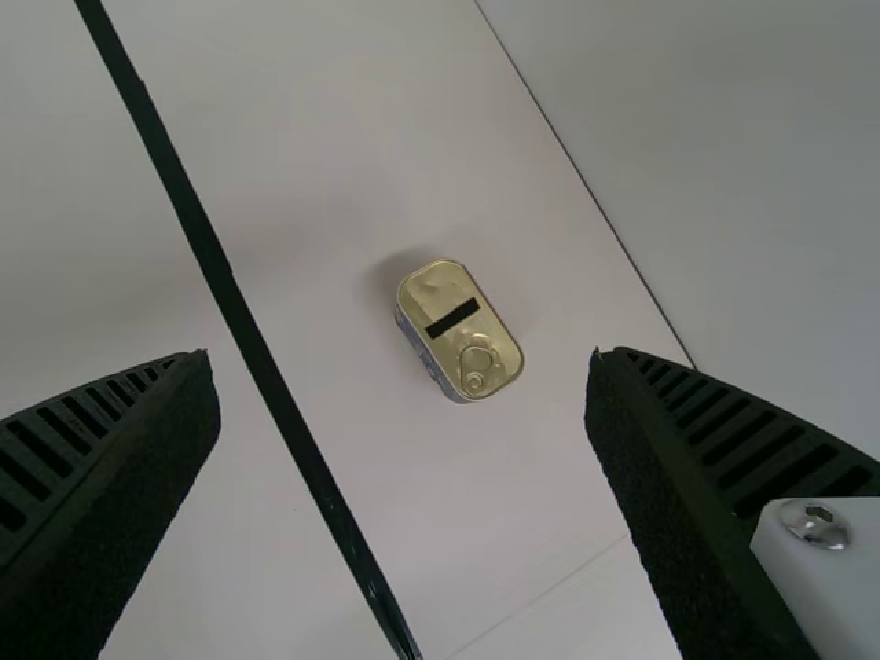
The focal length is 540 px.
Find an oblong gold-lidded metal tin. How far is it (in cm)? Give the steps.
Position in the image: (459, 333)
Edge pixels: (415, 271), (495, 391)
Size in pixels = √((495 - 415)² + (391 - 271)²) = 144 px
Physical size ≈ 10.0 cm
Depth = focal length · physical size / size in pixels = 540 · 10.0 / 144 = 37.5 cm
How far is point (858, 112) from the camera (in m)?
0.277
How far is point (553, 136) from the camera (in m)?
0.484
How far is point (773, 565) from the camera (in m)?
0.060
